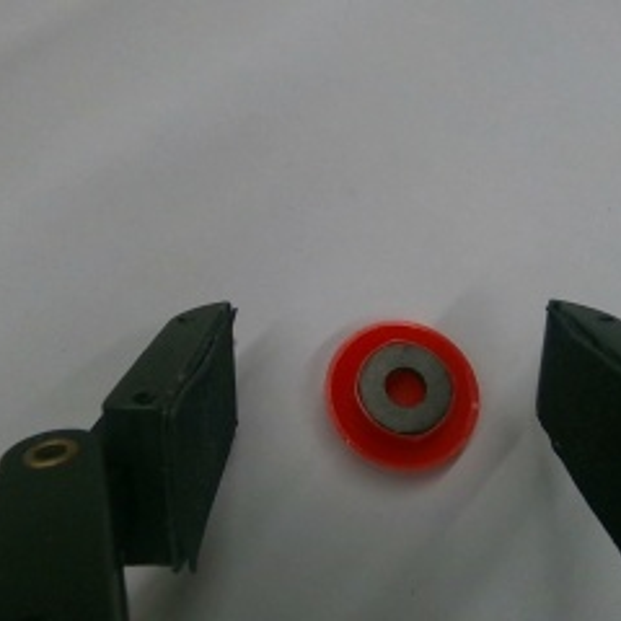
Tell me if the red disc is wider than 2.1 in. no
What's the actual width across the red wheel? Roughly 1.1 in.
